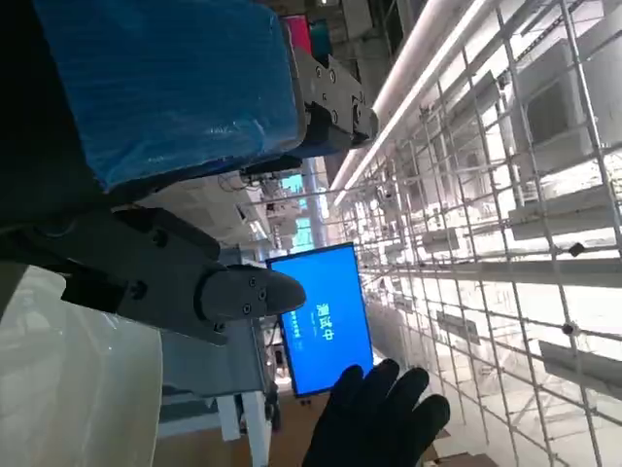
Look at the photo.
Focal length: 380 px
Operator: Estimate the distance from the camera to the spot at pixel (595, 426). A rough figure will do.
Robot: 2.8m
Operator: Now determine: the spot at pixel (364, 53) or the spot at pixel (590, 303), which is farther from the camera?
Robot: The spot at pixel (364, 53)
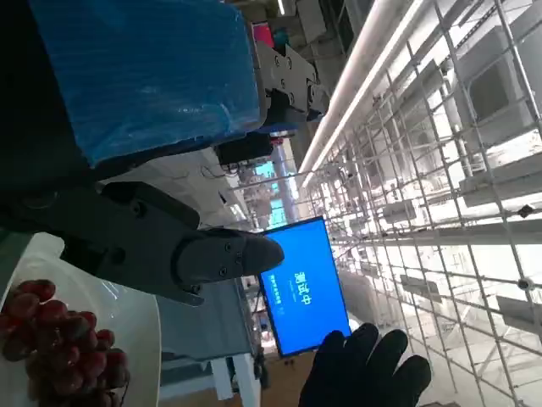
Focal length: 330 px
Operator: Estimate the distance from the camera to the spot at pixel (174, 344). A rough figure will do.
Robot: 1.2m
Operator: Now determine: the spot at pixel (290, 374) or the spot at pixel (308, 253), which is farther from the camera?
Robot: The spot at pixel (290, 374)
